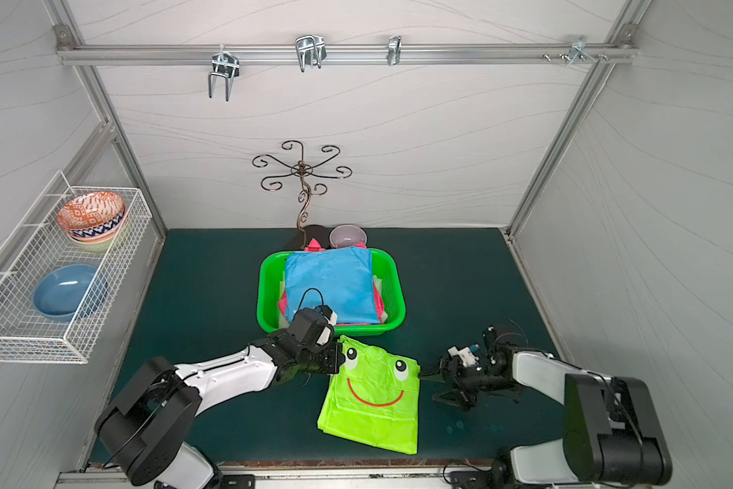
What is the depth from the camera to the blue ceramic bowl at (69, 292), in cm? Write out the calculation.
Edge pixels: (32, 292), (106, 292)
Real span ≈ 13.5 cm
Span in pixels = 106 - 32 = 74 px
Focal length ≈ 370 px
Depth = focal length × real span / span in pixels = 370 × 13.5 / 74 = 67.5 cm
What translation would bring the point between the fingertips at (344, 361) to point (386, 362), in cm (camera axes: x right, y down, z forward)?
10.6, 1.1, 3.4
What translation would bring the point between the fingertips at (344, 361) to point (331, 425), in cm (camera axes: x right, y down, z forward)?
-3.2, 12.4, -6.0
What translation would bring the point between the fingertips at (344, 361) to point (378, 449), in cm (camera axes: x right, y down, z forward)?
7.2, 17.8, -6.1
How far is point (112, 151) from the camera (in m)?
0.989
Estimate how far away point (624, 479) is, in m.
0.439
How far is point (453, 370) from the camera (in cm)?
80.2
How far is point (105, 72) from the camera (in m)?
0.870
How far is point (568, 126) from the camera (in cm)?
95.9
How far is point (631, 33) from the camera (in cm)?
78.5
